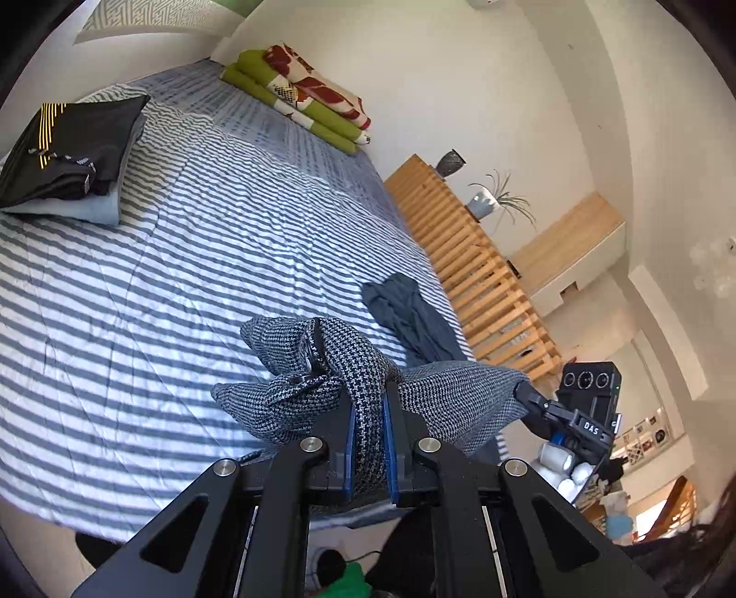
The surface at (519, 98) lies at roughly 1.687 m from the camera.
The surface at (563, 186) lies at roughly 2.624 m from the camera.
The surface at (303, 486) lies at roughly 0.064 m from the camera.
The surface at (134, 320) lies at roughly 0.254 m from the camera.
